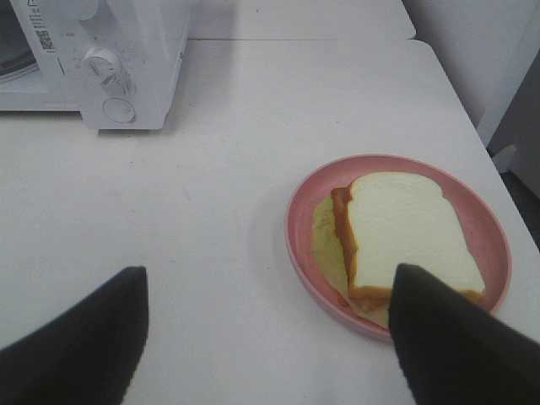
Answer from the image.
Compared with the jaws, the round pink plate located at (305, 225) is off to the right.
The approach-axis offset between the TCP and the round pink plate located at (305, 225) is 27.5 centimeters.
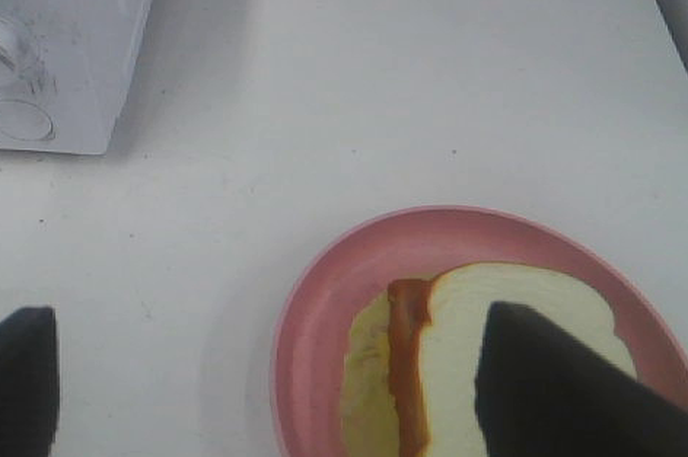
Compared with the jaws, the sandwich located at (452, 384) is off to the right.
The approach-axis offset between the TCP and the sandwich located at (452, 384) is 16.7 centimeters.
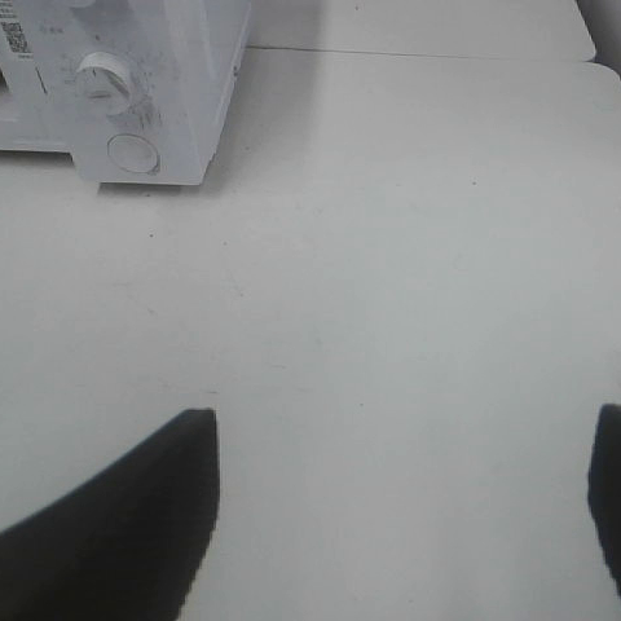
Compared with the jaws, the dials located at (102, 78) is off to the left.
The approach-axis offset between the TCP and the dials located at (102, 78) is 35.0 centimeters.
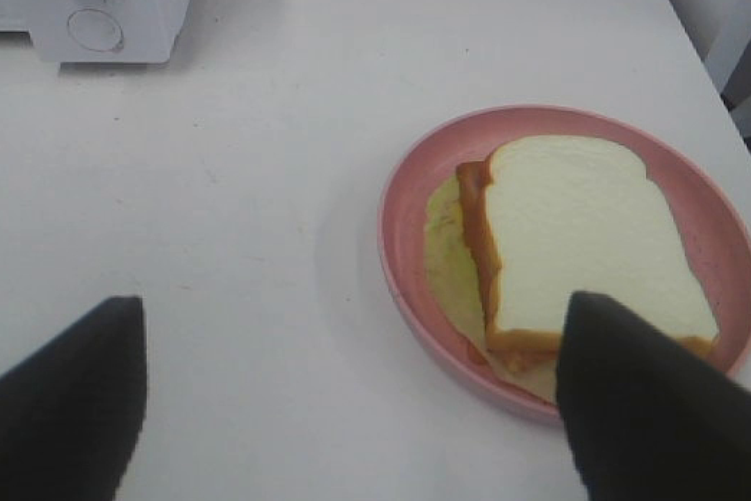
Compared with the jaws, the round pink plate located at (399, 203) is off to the right.
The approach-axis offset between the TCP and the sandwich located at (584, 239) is 22.6 centimeters.
